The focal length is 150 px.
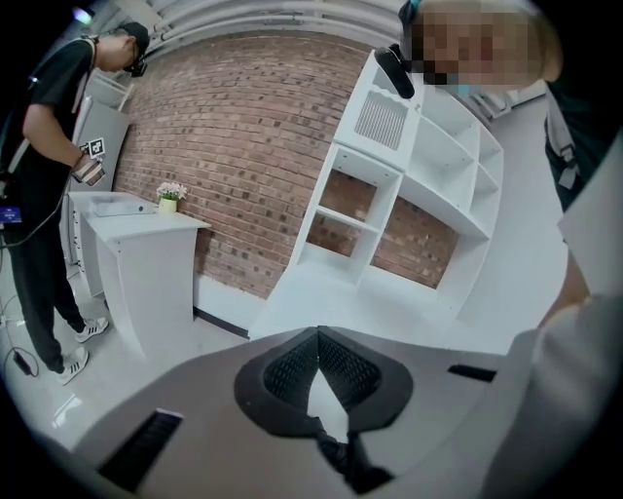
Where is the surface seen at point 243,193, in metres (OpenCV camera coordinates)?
(-0.400, -0.325, 0.770)

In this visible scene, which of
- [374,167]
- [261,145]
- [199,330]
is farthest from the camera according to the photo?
[199,330]

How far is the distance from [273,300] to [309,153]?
770mm

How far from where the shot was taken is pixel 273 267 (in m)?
0.862

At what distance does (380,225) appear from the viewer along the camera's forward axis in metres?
0.535

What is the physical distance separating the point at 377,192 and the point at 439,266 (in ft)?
2.467

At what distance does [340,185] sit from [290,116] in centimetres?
51.5

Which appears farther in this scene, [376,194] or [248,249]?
[248,249]

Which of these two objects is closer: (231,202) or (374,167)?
(374,167)

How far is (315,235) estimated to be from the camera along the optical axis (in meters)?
0.823

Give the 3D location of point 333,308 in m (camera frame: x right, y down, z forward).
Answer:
(0.055, 0.161, 0.383)

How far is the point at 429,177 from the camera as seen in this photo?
2.232ft

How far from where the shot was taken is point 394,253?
850 mm

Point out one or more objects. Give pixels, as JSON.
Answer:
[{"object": "counter", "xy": [146, 228]}]

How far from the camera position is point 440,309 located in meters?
0.666

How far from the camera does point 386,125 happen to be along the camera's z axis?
0.424 meters

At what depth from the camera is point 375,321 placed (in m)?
0.382

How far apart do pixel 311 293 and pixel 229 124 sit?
3.549ft
